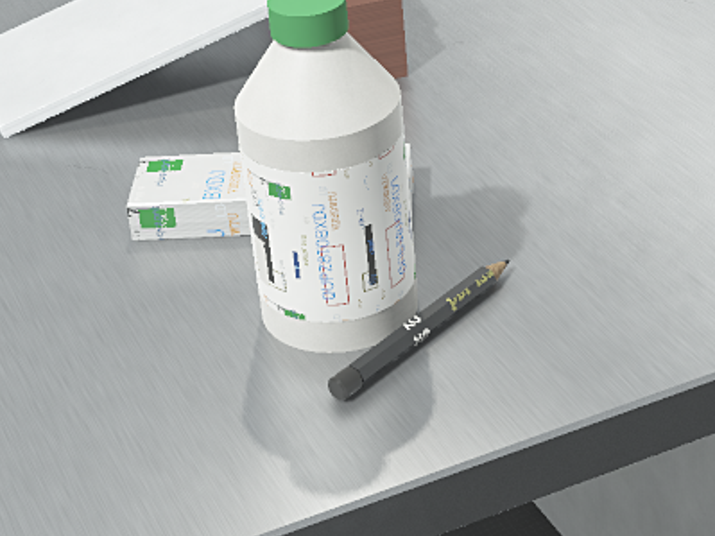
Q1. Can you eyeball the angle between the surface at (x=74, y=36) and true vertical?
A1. 75°

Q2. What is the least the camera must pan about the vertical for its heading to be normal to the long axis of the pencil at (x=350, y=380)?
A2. 49°

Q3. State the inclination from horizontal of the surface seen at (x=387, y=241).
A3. 90°

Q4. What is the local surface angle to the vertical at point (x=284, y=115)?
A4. 35°

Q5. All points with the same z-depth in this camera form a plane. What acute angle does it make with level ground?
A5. 57°

